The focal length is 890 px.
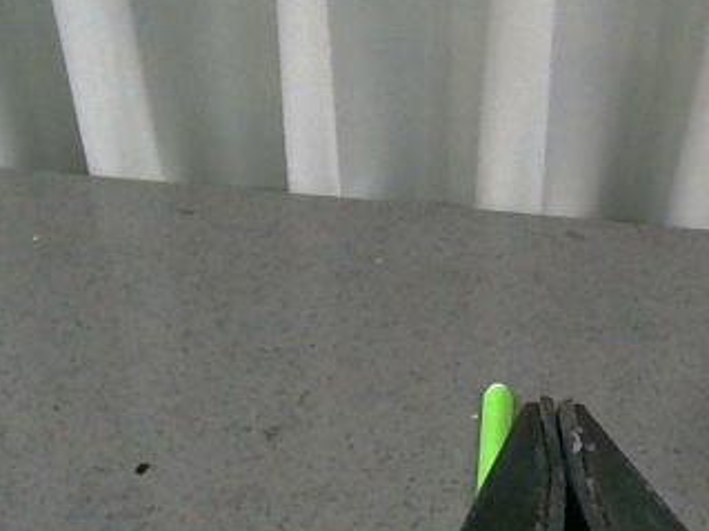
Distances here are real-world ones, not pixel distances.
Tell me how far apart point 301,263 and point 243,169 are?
0.160 metres

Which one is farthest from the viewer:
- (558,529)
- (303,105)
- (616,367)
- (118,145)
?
(118,145)

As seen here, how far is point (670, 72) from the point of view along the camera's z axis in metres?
0.609

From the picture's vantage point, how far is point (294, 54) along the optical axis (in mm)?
617

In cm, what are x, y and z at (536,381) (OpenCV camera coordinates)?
(10.2, 6.5, 49.1)

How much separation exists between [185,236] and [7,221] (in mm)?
128

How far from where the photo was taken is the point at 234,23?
661 millimetres

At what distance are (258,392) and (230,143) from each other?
0.937 ft

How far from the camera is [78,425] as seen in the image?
1.546 ft

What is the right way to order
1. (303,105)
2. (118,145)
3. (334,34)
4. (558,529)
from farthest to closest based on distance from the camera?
(118,145) > (303,105) > (334,34) > (558,529)

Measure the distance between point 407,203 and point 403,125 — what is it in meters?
0.059

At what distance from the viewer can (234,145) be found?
72.0 cm

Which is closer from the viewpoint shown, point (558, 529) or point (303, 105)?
point (558, 529)

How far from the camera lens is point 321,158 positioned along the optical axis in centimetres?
65.6

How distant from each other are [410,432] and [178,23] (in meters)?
0.357

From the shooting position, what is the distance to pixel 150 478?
1.436 feet

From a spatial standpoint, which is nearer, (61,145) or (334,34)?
(334,34)

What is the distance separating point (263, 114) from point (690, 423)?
39.8 cm

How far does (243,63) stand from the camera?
26.72 inches

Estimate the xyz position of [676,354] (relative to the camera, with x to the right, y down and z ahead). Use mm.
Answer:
(190, 53, 507)

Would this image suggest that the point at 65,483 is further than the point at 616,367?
No

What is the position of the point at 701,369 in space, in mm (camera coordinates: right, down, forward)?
(200, 61, 495)

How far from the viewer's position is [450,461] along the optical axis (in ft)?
1.449
